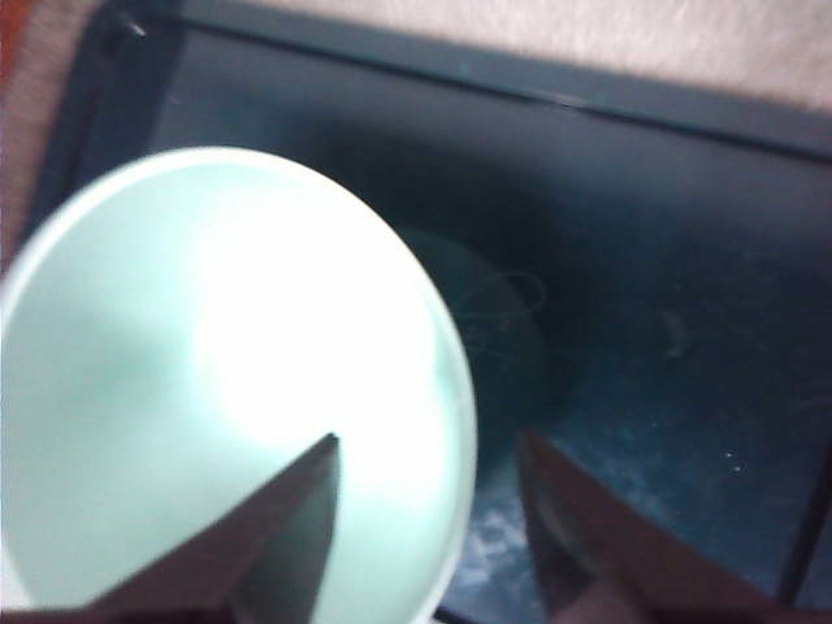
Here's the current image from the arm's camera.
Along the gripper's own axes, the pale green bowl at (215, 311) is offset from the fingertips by 61 millimetres left, 11 millimetres up and 53 millimetres forward.
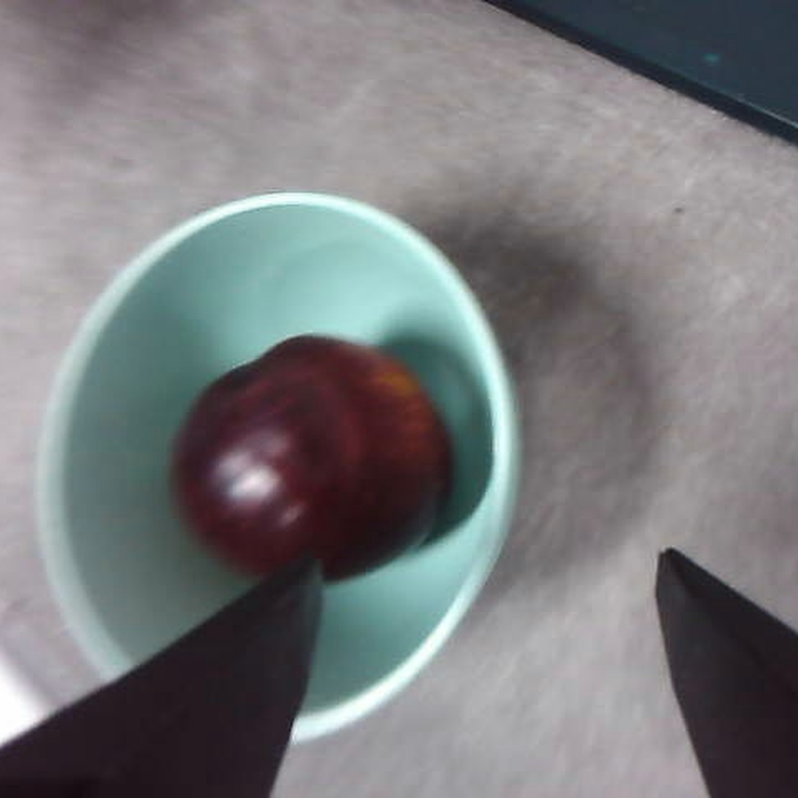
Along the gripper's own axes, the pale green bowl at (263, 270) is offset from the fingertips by 57 millimetres left, 33 millimetres up and 86 millimetres forward.
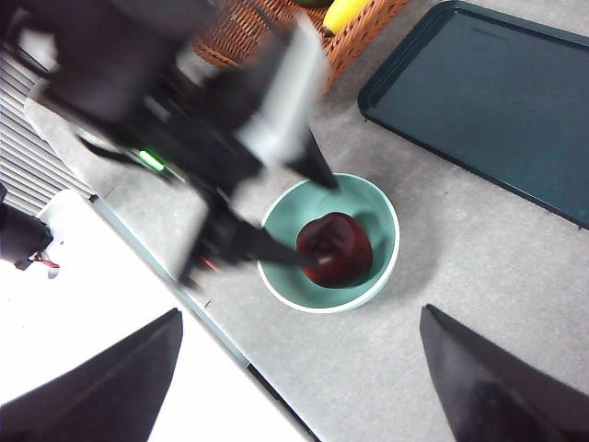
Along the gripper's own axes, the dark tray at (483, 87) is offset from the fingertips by 172 millimetres right, 46 millimetres up and 310 millimetres forward.
